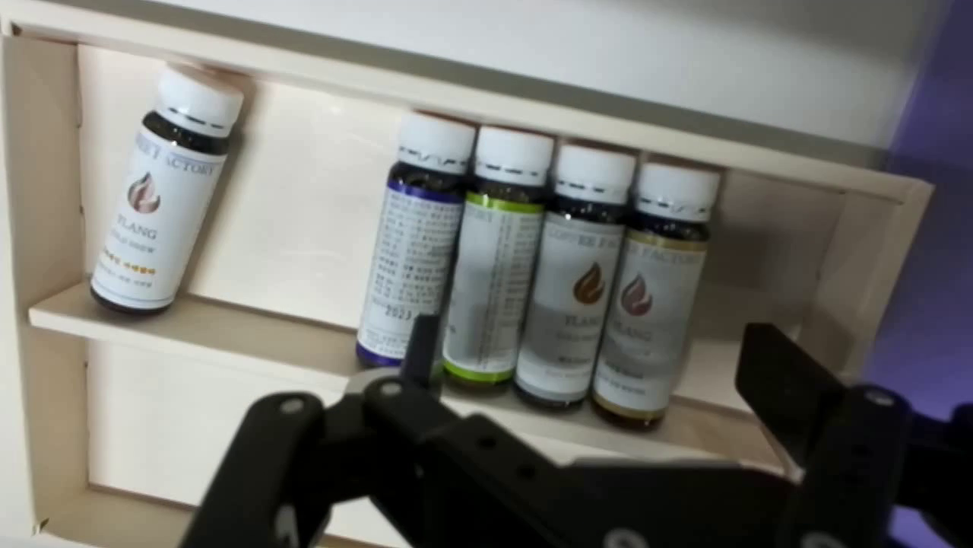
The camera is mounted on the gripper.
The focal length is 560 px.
Tell me the actual length of the lone white-labelled bottle. Tell me briefly. -> Tip to tip, the lone white-labelled bottle measures about 79 millimetres.
